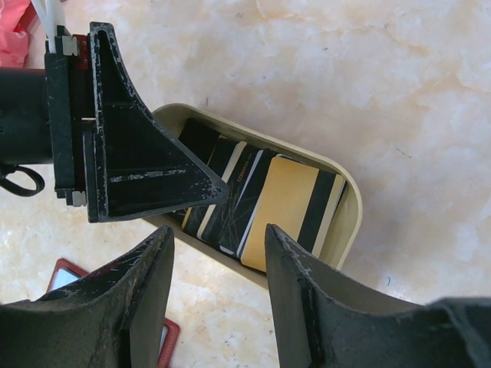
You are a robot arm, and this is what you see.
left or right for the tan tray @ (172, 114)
left
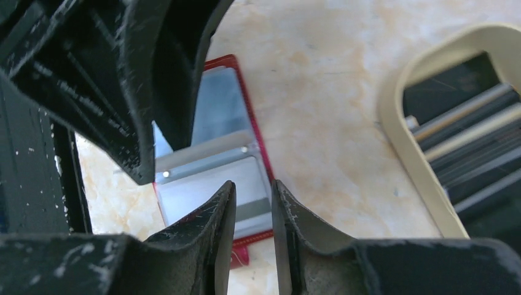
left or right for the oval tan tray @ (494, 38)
right
